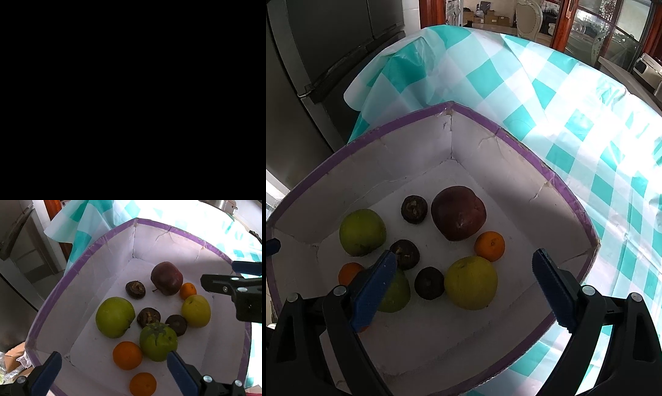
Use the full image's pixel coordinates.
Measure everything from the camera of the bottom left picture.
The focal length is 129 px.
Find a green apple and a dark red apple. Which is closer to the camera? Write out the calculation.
Green apple: pixel (115, 317), depth ≈ 18.7 cm
Dark red apple: pixel (166, 281), depth ≈ 22.1 cm
Depths: 18.7 < 22.1
Closer to the camera: green apple
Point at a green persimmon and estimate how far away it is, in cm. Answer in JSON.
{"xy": [157, 342], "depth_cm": 16.7}
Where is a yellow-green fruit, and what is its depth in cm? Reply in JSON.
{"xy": [196, 310], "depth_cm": 19.4}
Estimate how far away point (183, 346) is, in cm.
21.8
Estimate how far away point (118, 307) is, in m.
0.191
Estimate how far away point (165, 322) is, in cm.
24.0
